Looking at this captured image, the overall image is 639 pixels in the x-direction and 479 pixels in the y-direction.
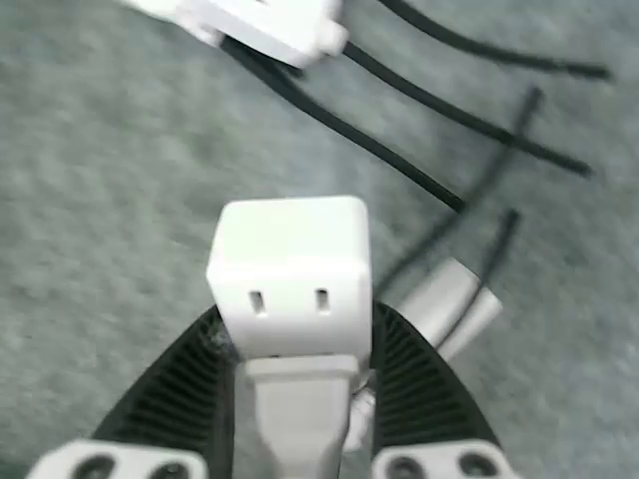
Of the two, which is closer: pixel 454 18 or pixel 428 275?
pixel 454 18

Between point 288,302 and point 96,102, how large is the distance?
14.5 cm

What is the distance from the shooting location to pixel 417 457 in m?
0.07

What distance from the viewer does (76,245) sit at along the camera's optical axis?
0.666ft

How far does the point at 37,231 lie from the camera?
0.20m

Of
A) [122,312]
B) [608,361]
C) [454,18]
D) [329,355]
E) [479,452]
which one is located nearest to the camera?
[479,452]

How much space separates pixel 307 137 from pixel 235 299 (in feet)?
0.39

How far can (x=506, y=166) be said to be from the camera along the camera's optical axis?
21.2 cm

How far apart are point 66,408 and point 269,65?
7.58 inches

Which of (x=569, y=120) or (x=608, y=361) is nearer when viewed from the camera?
(x=569, y=120)

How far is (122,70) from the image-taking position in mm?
186

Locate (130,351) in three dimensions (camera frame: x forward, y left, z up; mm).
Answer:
(219, 96, -54)

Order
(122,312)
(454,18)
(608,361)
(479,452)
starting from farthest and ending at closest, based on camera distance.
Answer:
(608,361) → (122,312) → (454,18) → (479,452)

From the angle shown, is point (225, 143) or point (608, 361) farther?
point (608, 361)

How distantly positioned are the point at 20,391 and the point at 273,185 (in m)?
0.16

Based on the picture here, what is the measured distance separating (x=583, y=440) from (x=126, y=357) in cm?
25.7

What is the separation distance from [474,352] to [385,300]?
0.190ft

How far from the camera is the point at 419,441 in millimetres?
81

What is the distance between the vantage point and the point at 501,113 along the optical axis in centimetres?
20.6

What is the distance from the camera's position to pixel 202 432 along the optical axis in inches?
3.28

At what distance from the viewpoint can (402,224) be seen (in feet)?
0.70

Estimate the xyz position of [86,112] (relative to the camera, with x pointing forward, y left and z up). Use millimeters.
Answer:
(189, 101, 53)

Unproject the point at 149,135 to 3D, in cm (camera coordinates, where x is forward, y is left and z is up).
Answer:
(19.3, 7.7, 4.5)
